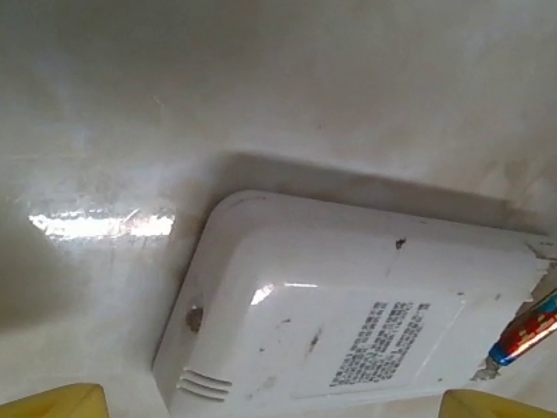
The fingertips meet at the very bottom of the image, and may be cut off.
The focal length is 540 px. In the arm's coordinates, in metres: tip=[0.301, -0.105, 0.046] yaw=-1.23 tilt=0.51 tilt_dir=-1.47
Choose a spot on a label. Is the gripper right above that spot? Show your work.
Label: at (392, 328)
Where the gripper would land: (235, 353)
Gap right in the picture: about 0.038 m
Gap up in the picture: about -0.009 m (measured parallel to the ground, though from here the point appears above the landing spot)
Picture right, in the arm's axes = (cos(yaw), sin(yaw)) = (cos(-1.23), sin(-1.23)) = (0.334, -0.942)
Picture up, in the arm's axes = (-sin(yaw), cos(yaw)) = (0.942, 0.334)
Move = gap right * picture right + gap up * picture up = 0.038 * (0.334, -0.942) + (-0.009) * (0.942, 0.334) = (0.004, -0.039) m
Goal = tip + move = (0.301, -0.105) + (0.004, -0.039) = (0.305, -0.144) m
Distance to move = sqrt(0.004^2 + (-0.039)^2) = 0.039 m
Lined up (within 0.02 m)? 0.039 >= 0.02, so no
